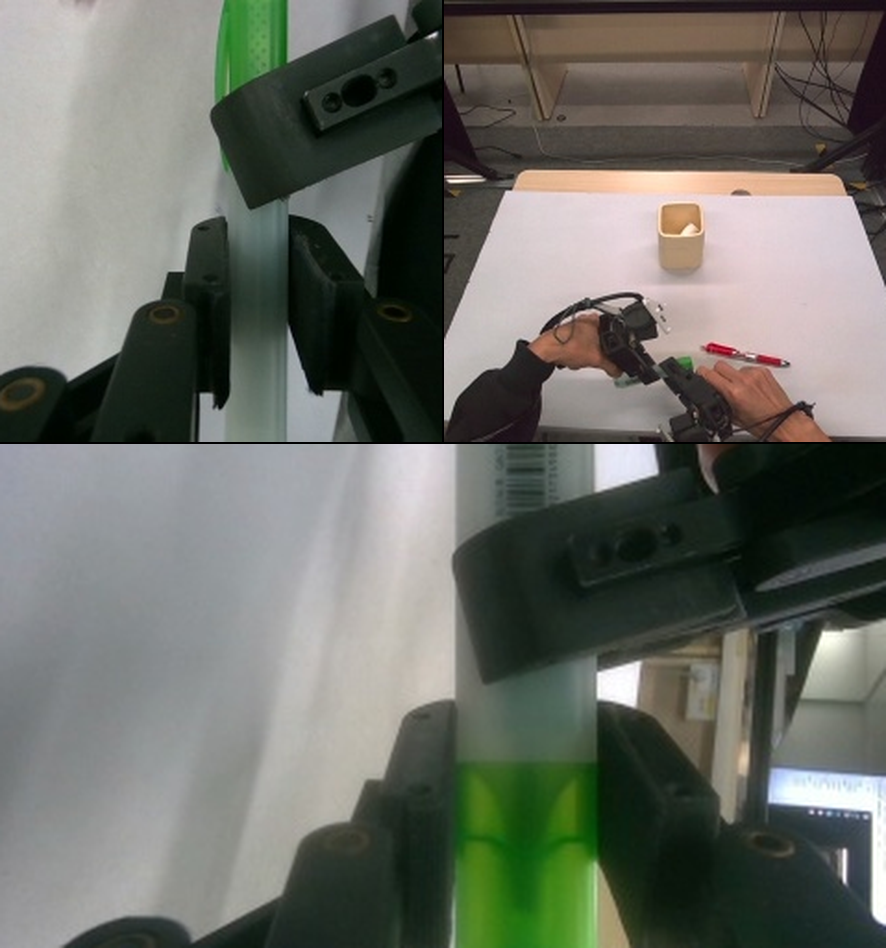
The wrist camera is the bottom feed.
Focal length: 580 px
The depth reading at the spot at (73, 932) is 9 cm.
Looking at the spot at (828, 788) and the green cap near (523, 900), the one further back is the spot at (828, 788).
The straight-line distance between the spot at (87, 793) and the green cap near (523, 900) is 7 cm.
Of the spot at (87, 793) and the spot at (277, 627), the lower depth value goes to the spot at (87, 793).
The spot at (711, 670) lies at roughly 149 cm from the camera.
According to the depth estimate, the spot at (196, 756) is 11 cm from the camera.
